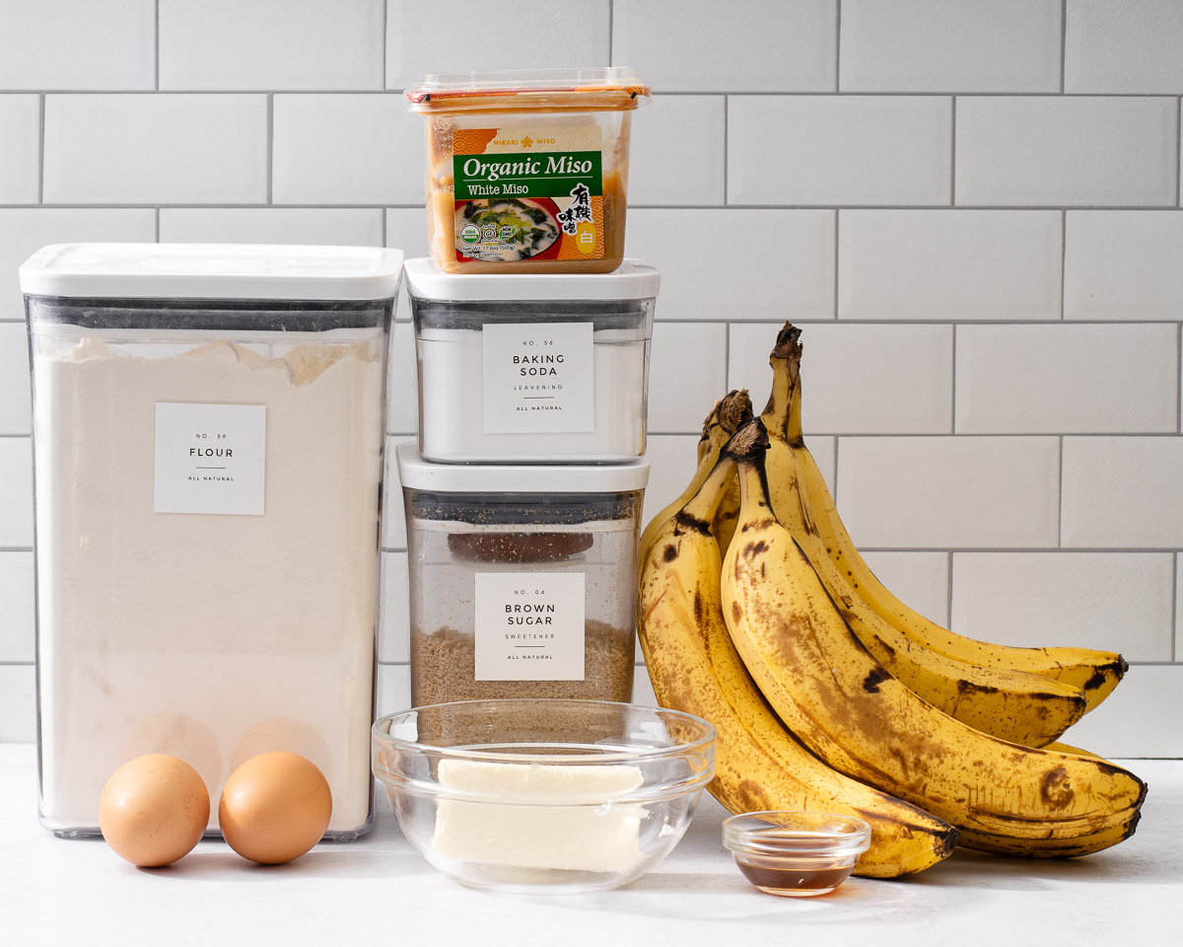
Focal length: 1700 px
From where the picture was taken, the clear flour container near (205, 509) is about 705 mm away.
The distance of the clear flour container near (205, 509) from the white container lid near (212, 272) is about 98 mm.
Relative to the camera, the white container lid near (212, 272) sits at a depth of 698 mm.
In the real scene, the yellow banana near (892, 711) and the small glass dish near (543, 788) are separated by 146 mm, point to point.
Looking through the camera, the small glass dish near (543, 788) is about 662 mm away.
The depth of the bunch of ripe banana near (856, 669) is 694 mm.
